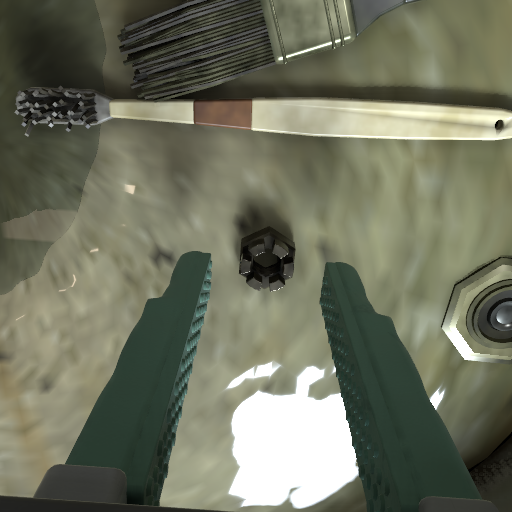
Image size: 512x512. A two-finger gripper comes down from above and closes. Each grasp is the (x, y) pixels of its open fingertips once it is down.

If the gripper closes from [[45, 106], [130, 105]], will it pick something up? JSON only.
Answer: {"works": false, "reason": "finger_hits_object"}

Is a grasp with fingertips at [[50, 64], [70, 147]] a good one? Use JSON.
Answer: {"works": true}

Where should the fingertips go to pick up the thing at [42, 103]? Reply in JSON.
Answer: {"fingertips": [[45, 50], [70, 159]]}

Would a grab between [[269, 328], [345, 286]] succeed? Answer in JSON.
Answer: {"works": false, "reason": "misses"}

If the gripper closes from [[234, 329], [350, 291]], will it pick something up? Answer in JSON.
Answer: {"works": false, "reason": "misses"}

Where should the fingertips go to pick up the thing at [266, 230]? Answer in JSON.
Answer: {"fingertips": [[211, 256], [322, 255]]}

